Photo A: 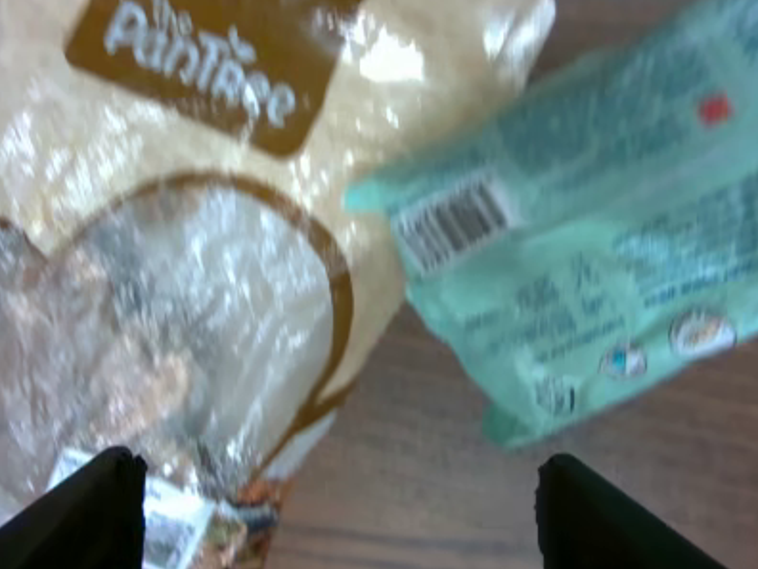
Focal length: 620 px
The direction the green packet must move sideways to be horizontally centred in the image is left.
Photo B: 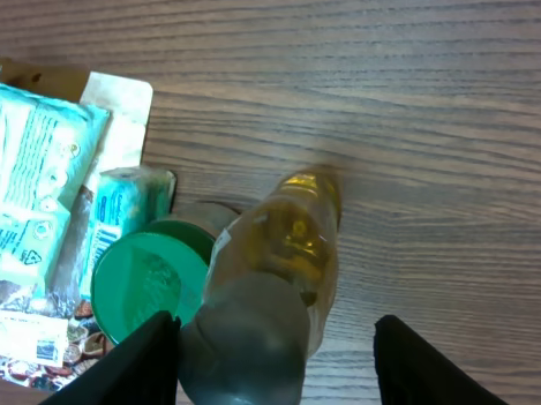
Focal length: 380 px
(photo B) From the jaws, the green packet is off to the left as seen in the photo.
